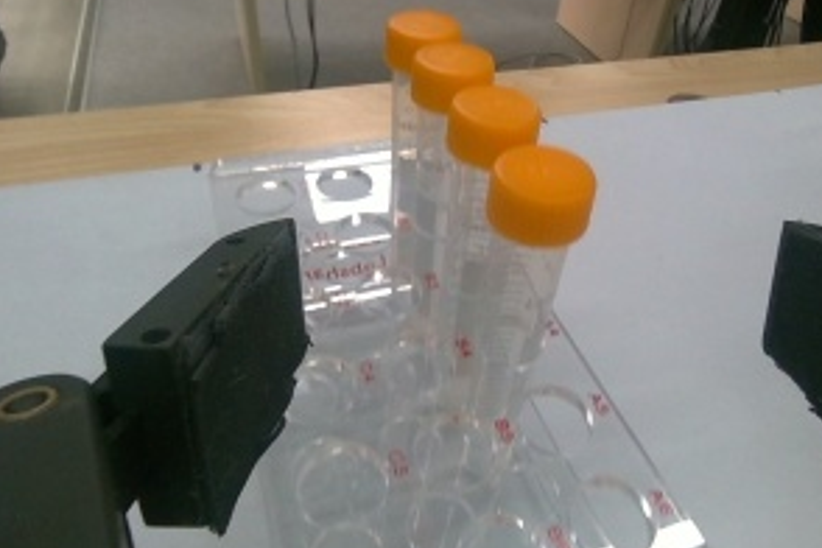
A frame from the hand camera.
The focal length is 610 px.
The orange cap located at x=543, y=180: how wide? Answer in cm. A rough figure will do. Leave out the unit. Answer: 2
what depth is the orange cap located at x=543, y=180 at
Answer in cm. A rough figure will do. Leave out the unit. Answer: 12
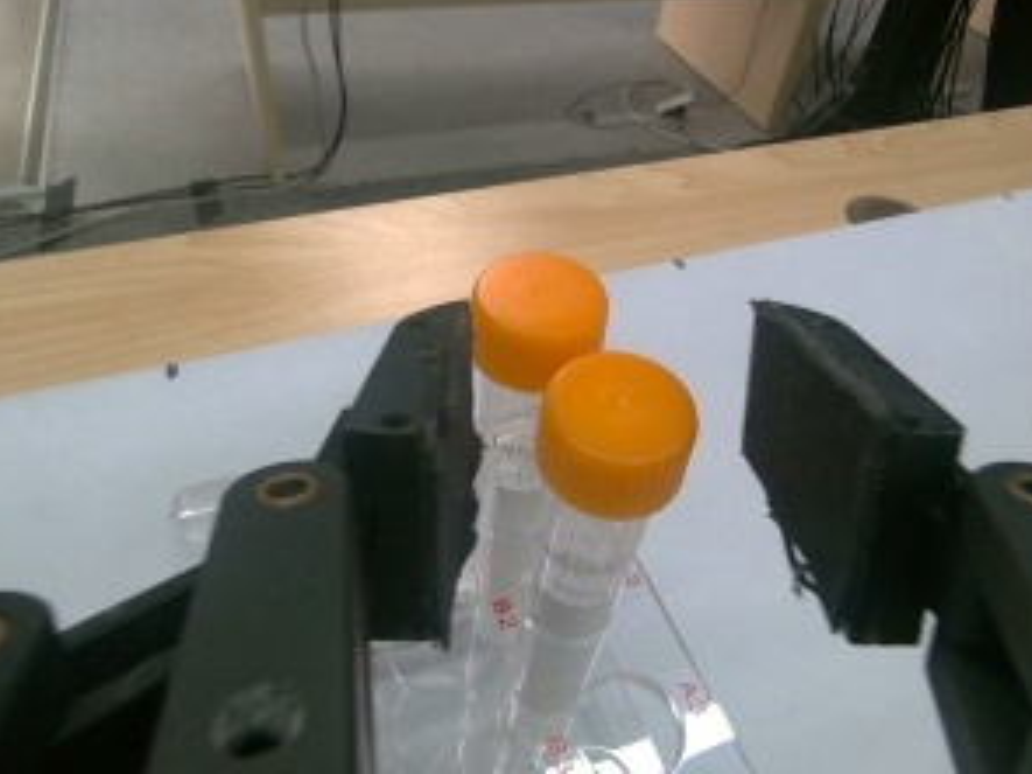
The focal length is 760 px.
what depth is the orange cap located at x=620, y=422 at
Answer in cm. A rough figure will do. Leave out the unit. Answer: 10
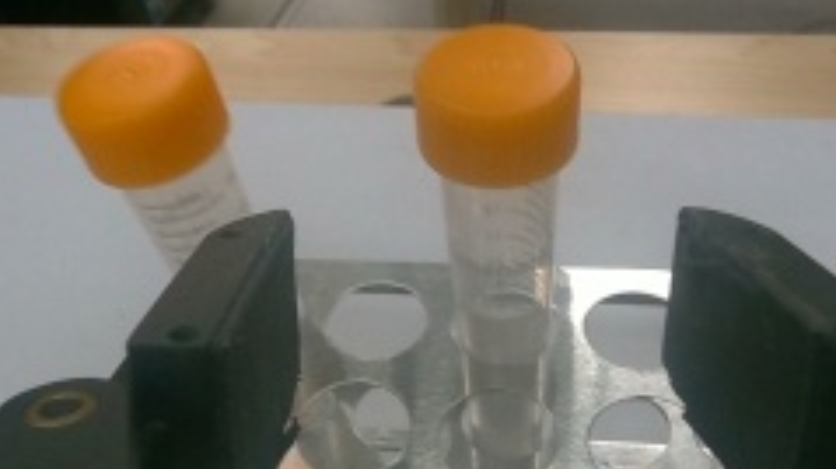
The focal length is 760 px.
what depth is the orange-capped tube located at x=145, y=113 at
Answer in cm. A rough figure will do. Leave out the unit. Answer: 10
